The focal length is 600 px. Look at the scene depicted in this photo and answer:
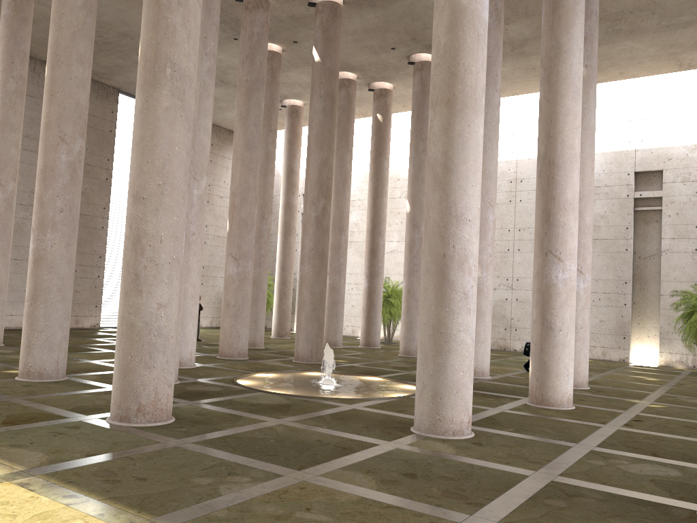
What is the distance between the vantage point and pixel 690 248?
72.4 feet

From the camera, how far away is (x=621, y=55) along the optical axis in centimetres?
2030

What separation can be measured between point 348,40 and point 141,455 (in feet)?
55.7

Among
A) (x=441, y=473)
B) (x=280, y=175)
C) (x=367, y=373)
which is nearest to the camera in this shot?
(x=441, y=473)

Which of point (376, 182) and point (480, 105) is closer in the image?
point (480, 105)

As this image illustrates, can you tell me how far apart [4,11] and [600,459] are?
18504 mm

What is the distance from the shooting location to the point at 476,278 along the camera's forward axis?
8.49 meters

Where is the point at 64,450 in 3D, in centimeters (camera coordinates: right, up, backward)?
(-304, -202, -646)

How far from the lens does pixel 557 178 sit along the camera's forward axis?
1140 cm

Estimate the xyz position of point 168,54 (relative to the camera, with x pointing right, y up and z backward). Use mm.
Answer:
(-2432, 2790, -8152)

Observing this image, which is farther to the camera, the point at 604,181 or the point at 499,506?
the point at 604,181

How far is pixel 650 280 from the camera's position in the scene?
75.2 feet

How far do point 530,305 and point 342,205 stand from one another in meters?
9.02

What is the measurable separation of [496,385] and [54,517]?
36.1ft

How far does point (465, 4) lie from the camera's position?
851cm

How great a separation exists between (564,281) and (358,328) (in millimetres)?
19073

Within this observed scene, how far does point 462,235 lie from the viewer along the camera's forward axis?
830cm

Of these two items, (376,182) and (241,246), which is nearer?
(241,246)

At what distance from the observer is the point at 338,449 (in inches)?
282

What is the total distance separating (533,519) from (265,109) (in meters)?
17.9

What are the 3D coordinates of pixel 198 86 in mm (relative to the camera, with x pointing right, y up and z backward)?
(-2996, 3498, -12048)

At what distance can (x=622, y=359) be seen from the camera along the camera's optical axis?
75.5 feet

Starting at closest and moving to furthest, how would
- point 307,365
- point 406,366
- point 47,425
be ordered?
point 47,425
point 307,365
point 406,366
